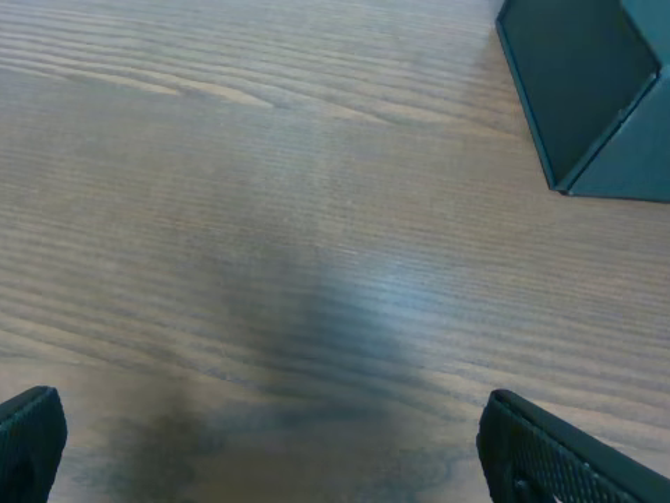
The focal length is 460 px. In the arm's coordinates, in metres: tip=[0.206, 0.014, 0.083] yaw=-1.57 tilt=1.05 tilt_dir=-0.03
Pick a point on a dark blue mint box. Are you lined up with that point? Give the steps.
Dark blue mint box: at (607, 56)
Where the gripper would land if it went straight down: (252, 478)
Error right in the picture ≈ 0.173 m
Error up in the picture ≈ 0.183 m
Picture right, in the arm's axes = (cos(yaw), sin(yaw)) = (cos(-1.57), sin(-1.57)) = (0.001, -1.000)
Picture up, in the arm's axes = (-sin(yaw), cos(yaw)) = (1.000, 0.001)
Move = error right × picture right + error up × picture up = 0.173 × (0.001, -1.000) + 0.183 × (1.000, 0.001) = (0.183, -0.173) m
Target = tip + move = (0.206, 0.014) + (0.183, -0.173) = (0.389, -0.159) m
Length of the move = √(0.183² + (-0.173)²) = 0.252 m
Lined up (within 0.02 m)? 0.252 ≥ 0.02, so no
